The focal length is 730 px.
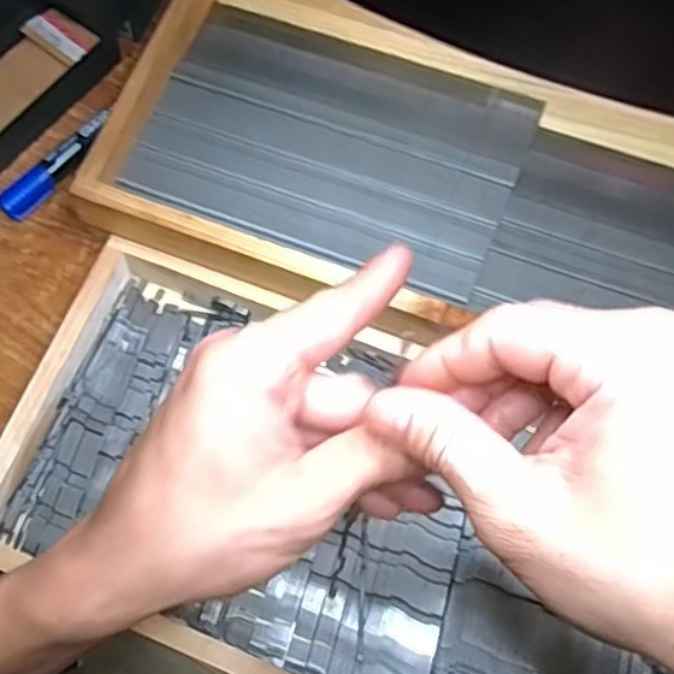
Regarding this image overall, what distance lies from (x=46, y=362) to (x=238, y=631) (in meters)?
0.176

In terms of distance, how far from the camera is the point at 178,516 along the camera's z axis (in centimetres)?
22.3

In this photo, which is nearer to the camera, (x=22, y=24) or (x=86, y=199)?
(x=86, y=199)

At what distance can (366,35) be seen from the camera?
0.487 metres

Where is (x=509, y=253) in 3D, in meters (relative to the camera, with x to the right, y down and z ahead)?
(0.090, -0.041, 0.426)

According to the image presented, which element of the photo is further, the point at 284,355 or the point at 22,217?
the point at 22,217

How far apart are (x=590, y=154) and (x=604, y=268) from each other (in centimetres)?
7.5

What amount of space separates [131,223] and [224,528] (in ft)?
0.746

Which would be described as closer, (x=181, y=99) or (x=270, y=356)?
(x=270, y=356)

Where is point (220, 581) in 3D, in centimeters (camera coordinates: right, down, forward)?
(-3.9, 8.1, 22.8)

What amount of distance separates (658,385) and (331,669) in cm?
22.6

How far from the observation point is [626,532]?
0.192 metres

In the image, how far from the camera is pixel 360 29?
48.7cm

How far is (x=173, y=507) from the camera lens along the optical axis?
22.4 centimetres

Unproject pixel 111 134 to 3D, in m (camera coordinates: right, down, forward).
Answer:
(-0.126, -0.108, 0.408)

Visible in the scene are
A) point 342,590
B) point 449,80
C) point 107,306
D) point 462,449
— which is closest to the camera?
point 462,449

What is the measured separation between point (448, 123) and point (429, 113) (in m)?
0.013

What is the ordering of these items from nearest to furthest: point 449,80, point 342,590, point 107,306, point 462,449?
point 462,449 < point 342,590 < point 107,306 < point 449,80

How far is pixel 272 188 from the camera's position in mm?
436

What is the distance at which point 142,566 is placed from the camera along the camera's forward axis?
22.2cm

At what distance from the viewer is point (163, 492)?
0.742ft

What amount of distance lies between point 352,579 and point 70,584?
6.63 inches

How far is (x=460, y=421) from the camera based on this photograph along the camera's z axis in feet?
0.778
